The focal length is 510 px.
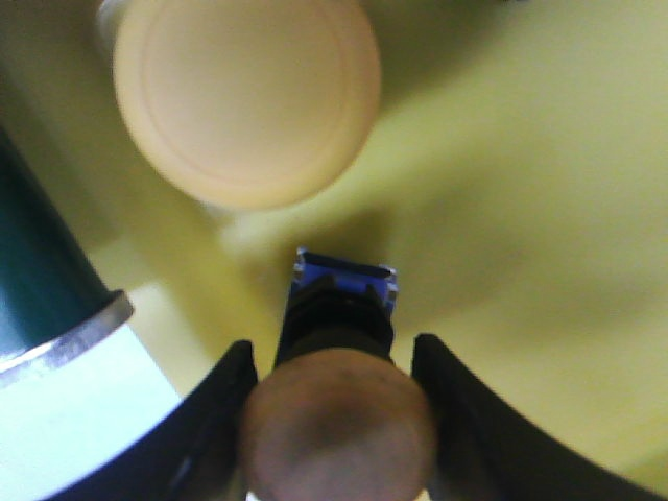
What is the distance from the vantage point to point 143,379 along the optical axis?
0.577ft

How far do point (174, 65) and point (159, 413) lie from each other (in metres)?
0.142

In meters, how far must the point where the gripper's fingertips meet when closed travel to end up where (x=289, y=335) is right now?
0.021

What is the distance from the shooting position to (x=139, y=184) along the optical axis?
0.452 feet

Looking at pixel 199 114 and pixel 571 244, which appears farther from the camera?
pixel 571 244

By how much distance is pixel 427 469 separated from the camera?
0.093 meters

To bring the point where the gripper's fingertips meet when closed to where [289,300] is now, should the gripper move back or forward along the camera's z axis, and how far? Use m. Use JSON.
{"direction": "forward", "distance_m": 0.025}

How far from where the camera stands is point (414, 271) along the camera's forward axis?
16.6cm

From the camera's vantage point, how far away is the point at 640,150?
15.7 cm

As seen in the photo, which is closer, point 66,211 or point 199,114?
point 199,114

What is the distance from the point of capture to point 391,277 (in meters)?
0.146

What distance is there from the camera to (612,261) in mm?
166

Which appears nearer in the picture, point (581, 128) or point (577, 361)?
point (581, 128)

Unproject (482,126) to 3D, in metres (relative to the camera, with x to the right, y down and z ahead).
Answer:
(0.045, -0.033, 0.154)

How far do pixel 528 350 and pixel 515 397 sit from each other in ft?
0.059

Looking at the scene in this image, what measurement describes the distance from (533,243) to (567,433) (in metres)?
0.073

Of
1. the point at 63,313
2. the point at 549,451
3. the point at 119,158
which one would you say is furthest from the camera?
the point at 119,158

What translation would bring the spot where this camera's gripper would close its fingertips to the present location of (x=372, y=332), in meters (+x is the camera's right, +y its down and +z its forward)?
(0.007, -0.008, 0.013)

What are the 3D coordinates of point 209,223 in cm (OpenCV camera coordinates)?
(-3.7, -0.4, 15.8)

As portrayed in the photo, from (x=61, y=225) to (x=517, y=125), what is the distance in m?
0.124

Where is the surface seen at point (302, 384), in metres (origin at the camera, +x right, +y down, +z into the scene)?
(-0.005, 0.026, 0.090)

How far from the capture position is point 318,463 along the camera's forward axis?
9.1cm

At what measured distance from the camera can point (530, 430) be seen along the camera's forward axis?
0.251 ft

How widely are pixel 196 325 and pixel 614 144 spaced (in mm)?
133

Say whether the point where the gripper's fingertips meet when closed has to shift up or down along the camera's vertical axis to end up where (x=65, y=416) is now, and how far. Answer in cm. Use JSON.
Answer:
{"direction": "down", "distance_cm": 2.9}

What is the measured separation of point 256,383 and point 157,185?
69 millimetres

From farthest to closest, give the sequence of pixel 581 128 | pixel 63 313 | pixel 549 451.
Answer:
pixel 581 128, pixel 63 313, pixel 549 451
